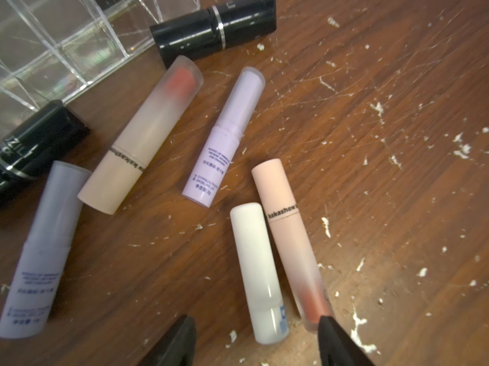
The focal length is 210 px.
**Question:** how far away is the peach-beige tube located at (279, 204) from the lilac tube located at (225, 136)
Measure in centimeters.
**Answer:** 4.7cm

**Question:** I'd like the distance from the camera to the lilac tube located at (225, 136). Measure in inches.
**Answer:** 4.6in

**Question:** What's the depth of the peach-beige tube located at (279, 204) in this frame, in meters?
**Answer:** 0.117m

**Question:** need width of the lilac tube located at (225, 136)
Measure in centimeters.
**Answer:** 1.7cm

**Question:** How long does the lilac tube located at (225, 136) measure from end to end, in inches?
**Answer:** 3.3in

